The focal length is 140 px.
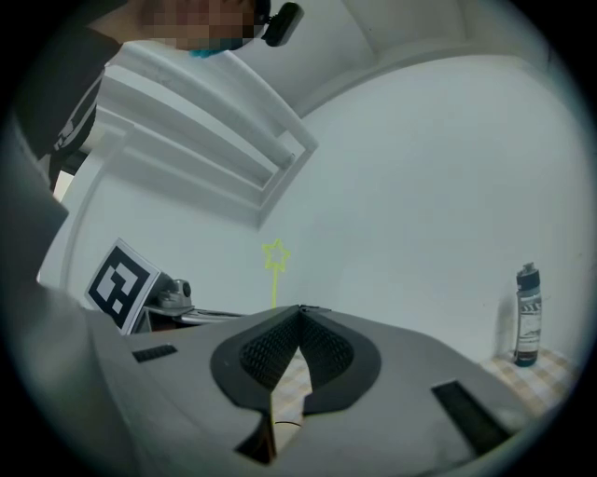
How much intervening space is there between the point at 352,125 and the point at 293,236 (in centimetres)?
74.3

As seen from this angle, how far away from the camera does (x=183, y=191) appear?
25.24 inches

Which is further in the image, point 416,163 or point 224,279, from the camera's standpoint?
point 224,279

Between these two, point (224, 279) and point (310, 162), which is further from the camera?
point (310, 162)

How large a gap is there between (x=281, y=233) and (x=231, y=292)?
17.15 inches

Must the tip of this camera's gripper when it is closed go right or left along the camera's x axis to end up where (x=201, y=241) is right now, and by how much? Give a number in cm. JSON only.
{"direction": "left", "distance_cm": 51.6}

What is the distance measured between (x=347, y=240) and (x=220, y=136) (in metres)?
0.99

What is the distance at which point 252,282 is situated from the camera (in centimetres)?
82.4

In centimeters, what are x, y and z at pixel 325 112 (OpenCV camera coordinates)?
(20.7, -97.2, 87.9)

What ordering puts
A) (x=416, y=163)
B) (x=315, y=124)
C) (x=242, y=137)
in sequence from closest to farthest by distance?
(x=416, y=163) < (x=242, y=137) < (x=315, y=124)

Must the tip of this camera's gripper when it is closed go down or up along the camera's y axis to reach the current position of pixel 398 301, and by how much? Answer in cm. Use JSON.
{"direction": "down", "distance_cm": 15.2}

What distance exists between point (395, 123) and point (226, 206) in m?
1.07

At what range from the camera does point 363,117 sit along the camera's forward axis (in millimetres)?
634

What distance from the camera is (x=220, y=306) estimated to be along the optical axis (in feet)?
2.10

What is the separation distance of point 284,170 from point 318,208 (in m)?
0.49

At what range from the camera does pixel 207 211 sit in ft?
2.40

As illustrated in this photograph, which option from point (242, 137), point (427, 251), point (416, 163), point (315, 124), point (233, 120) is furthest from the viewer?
point (315, 124)

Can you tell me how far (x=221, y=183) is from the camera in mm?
845

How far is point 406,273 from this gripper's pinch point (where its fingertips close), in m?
0.44

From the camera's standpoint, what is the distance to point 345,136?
0.68 meters

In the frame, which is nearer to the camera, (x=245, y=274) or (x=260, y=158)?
(x=245, y=274)

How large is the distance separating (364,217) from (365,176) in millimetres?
195

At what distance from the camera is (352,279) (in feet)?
1.57

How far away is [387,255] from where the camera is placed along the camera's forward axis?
16.73 inches

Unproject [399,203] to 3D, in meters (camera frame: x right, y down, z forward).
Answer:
(0.364, -0.118, 0.436)

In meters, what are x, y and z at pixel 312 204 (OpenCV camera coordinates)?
(0.068, -0.162, 0.704)

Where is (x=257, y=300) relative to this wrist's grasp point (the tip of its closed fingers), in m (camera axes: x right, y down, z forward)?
(-0.233, 0.327, 0.661)
